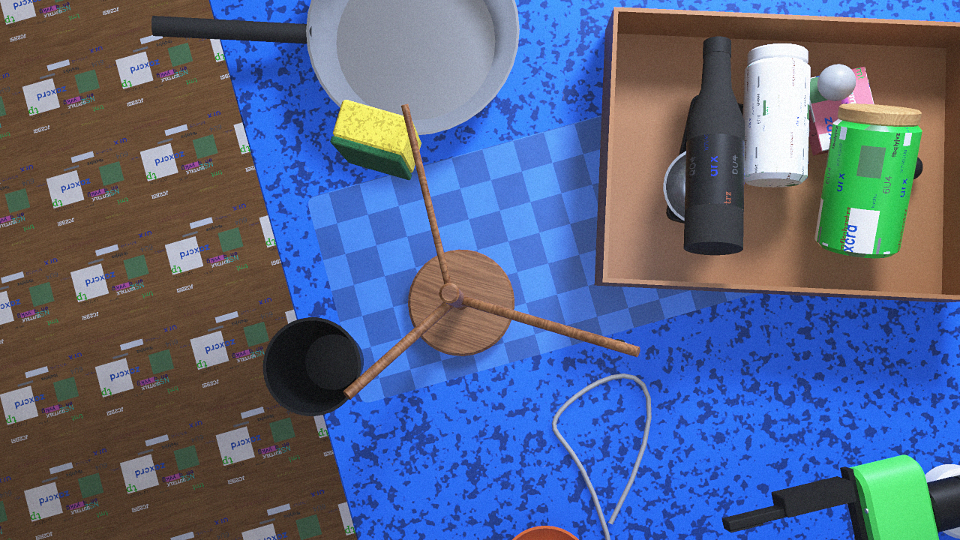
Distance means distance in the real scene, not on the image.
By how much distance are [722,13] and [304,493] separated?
1344 millimetres

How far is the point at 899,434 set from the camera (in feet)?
3.306

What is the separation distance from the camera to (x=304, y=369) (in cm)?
91.0

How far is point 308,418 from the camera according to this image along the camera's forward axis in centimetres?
189.0

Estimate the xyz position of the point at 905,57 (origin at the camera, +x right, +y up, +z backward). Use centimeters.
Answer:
(49.4, 24.7, -103.1)

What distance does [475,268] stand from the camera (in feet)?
3.317

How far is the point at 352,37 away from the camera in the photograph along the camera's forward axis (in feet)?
3.412

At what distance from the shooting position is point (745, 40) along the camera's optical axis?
1035 millimetres

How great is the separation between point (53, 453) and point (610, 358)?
140.2 cm

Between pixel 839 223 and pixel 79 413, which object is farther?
pixel 79 413

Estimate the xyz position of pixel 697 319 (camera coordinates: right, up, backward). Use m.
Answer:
(0.250, -0.056, -1.019)

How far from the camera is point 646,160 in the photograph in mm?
1028

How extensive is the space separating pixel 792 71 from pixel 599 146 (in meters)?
0.223

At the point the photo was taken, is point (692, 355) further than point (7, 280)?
No

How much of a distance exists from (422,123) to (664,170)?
285 millimetres

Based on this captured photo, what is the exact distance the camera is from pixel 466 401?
3.333 feet

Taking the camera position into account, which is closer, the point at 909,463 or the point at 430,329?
the point at 909,463
